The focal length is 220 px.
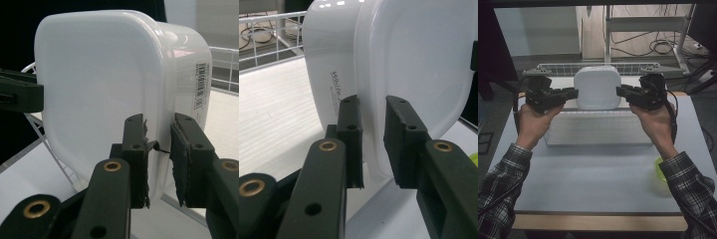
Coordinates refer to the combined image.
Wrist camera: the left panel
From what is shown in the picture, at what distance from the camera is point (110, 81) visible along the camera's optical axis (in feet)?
0.440

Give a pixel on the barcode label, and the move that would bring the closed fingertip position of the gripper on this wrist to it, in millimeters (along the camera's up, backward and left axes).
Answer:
(200, 85), offset (27, -17, -31)

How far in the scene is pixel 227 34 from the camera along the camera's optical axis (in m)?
1.498

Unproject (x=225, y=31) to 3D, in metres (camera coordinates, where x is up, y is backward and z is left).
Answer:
(0.638, -1.494, -0.767)

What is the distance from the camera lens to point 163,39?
9.6 cm

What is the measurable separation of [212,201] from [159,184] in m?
0.053

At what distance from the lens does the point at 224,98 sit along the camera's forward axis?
0.786 ft

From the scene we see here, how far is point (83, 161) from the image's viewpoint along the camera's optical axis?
18.4cm

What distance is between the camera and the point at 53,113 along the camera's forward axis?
195 mm

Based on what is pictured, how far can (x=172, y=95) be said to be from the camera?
99mm

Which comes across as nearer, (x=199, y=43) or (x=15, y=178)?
(x=199, y=43)

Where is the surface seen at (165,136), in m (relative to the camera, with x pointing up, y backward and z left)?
(-0.008, -0.107, -0.023)

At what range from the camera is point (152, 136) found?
0.358 ft

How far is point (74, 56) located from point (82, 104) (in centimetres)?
3.5

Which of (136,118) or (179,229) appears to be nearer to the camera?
(136,118)

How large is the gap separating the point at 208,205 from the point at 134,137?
35 mm

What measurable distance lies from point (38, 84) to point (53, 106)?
23 mm

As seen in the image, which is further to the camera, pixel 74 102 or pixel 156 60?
pixel 74 102
